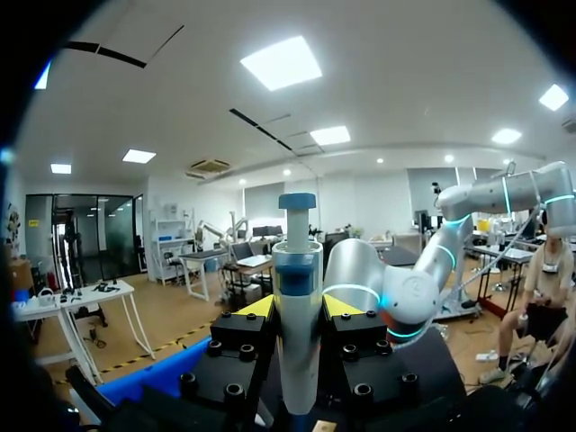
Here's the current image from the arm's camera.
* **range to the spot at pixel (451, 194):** 41.4 centimetres.
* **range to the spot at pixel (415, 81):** 130.1 centimetres.
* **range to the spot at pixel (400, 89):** 151.3 centimetres.
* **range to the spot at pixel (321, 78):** 151.4 centimetres.
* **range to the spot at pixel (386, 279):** 28.8 centimetres.
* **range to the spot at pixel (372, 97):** 178.7 centimetres.
